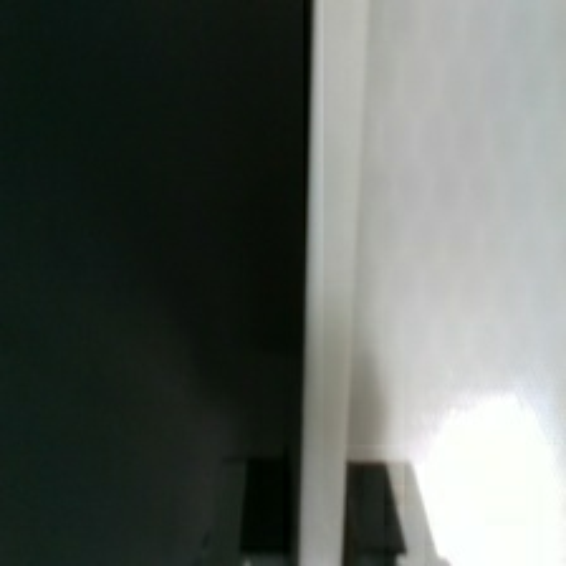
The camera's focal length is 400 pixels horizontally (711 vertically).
**Does pixel (x=223, y=413) fall at a range of less than 70 millimeters from the camera? (yes/no)**
no

**Taking depth into account, what's the distance between pixel (x=24, y=125) and pixel (x=137, y=64)? [millimetres] No need to be exact.**
28

**Please tell me the depth of pixel (x=218, y=99) as seen from the camera. [millimetres] No need to be exact.**
84

**Checking: how far is pixel (x=137, y=64) from my camera right now? [millimetres] No need to be exact.**
84

**Compute the depth of pixel (x=102, y=87) in camera coordinates. [millimetres] No need to be exact.**
86

**Camera-to-pixel (x=24, y=125) range? [millimetres] No need to be exact.**
89

**Depth estimate for pixel (x=130, y=185), please. [millimetres] No need to be exact.**
89

